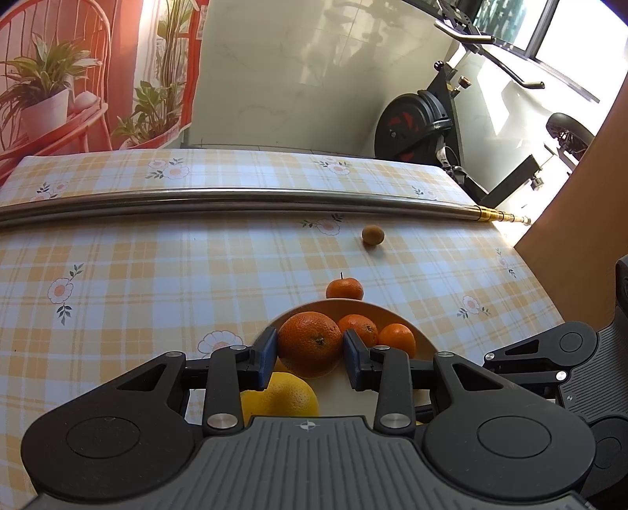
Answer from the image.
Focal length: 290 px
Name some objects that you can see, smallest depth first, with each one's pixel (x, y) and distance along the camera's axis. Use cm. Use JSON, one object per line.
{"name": "yellow fruit", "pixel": [286, 394], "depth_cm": 17.0}
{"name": "round plate", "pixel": [335, 396], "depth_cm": 22.8}
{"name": "metal pole", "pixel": [100, 205], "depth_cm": 26.9}
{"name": "potted green plant", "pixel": [152, 124], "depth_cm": 81.7}
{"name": "black exercise bike", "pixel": [420, 127], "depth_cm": 113.0}

